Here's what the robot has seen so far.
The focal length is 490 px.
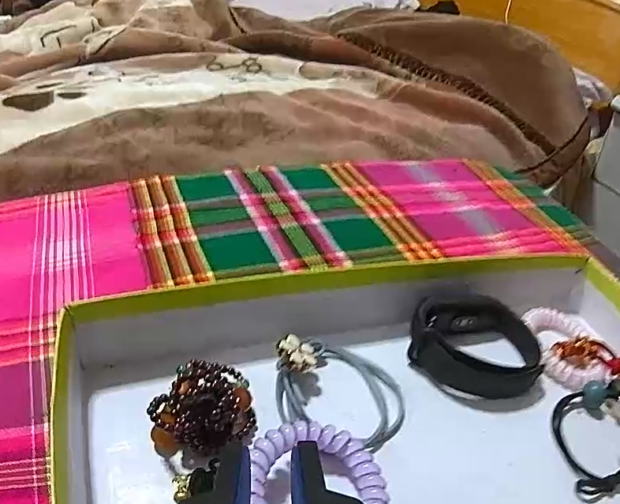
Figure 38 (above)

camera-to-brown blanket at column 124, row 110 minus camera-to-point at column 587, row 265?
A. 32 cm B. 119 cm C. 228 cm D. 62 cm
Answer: A
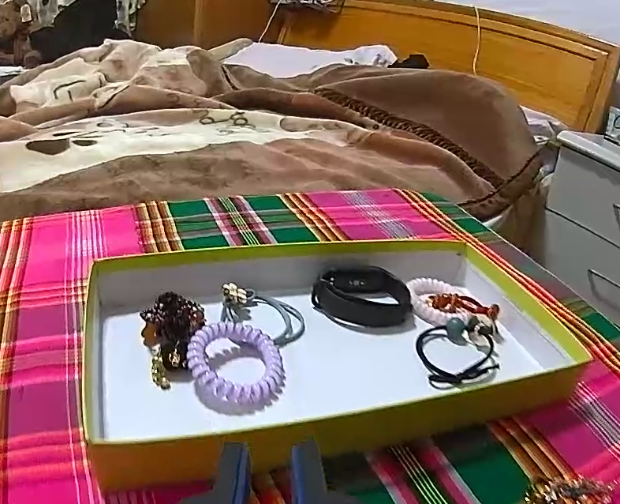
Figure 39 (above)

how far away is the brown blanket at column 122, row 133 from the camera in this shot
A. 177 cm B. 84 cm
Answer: B
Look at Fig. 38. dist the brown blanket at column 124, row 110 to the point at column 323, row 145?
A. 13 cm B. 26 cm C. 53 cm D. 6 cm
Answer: B
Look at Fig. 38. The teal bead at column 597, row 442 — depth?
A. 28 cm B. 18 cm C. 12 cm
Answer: B
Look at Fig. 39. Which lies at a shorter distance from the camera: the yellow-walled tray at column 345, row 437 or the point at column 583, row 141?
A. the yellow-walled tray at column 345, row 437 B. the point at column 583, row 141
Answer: A
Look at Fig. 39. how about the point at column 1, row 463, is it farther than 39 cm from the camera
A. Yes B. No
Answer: B
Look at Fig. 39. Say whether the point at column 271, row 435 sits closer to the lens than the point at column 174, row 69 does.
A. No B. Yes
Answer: B
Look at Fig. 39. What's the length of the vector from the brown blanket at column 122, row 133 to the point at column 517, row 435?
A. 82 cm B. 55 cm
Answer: A
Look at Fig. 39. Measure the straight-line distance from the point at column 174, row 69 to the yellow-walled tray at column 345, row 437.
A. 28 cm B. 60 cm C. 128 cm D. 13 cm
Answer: C
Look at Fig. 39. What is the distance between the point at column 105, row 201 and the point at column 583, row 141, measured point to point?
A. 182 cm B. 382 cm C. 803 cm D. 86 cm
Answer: D
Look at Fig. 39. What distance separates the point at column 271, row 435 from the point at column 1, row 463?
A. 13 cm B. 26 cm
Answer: A
